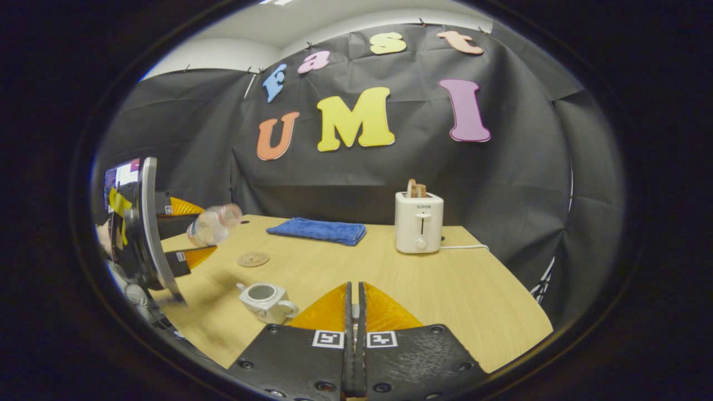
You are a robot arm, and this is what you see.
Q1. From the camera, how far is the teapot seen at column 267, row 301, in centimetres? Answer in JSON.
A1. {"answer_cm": 17.7}

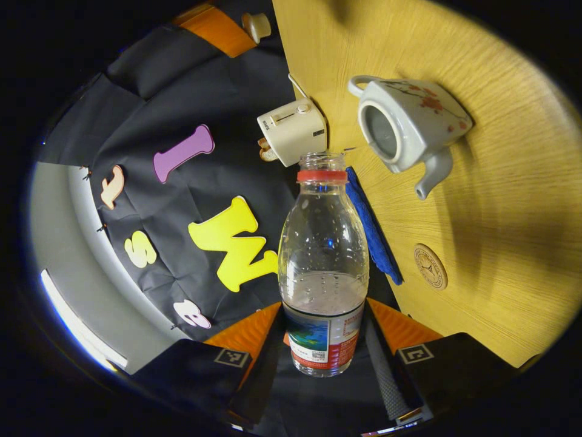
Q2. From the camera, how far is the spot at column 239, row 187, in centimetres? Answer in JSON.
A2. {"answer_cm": 67.8}

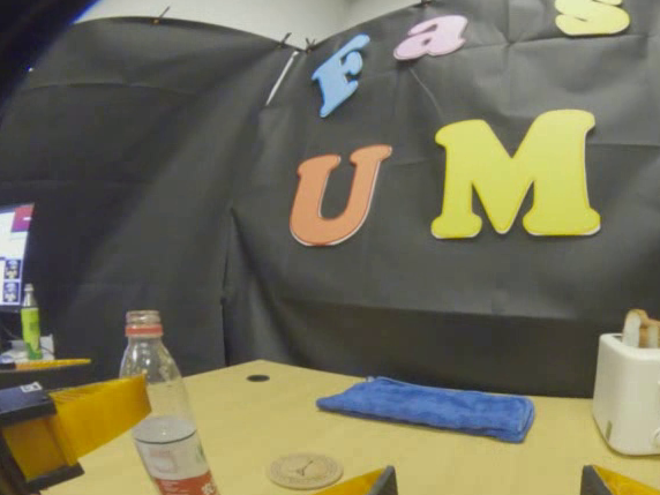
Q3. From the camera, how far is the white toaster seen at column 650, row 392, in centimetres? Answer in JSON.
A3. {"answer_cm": 26.6}

